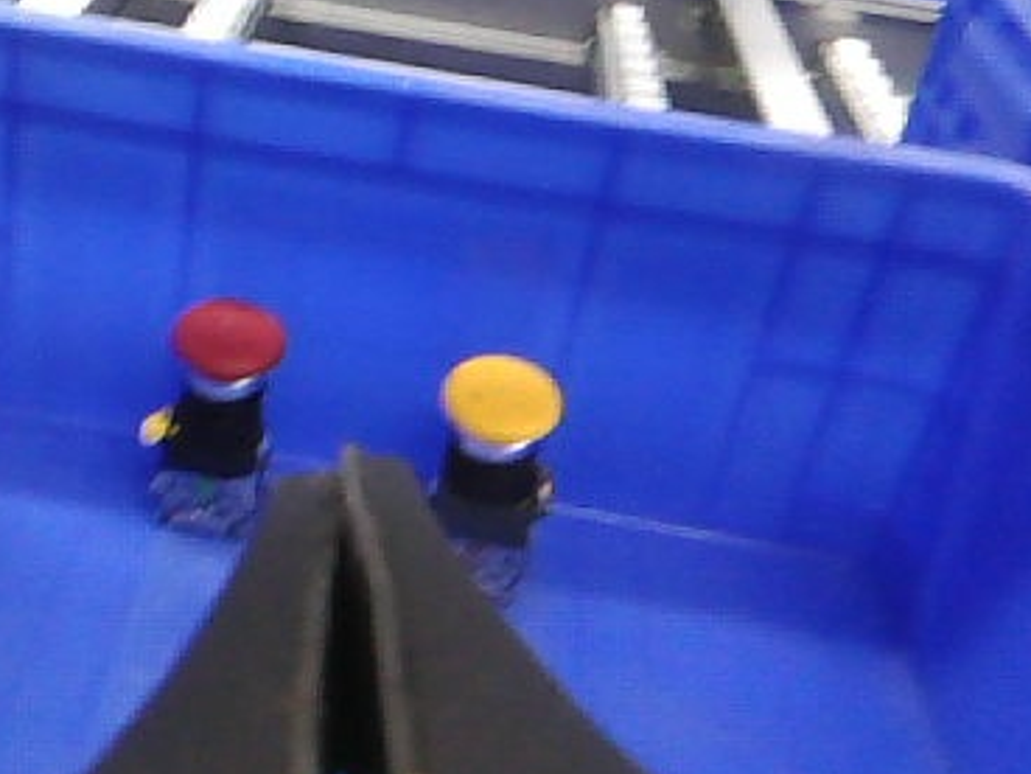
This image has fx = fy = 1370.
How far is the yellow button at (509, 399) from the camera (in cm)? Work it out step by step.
True span ≈ 3.7 cm
Endpoints: (444, 399), (561, 399)
Span in pixels = 561 - 444 = 117 px
Distance = focal length × true span / span in pixels = 1370 × 3.7 / 117 = 43.3 cm
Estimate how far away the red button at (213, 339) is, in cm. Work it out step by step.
True span ≈ 3.6 cm
Endpoints: (172, 339), (284, 339)
Span in pixels = 284 - 172 = 112 px
Distance = focal length × true span / span in pixels = 1370 × 3.6 / 112 = 44.0 cm
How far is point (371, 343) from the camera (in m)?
0.47
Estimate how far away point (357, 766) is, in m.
0.10
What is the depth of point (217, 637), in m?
0.09
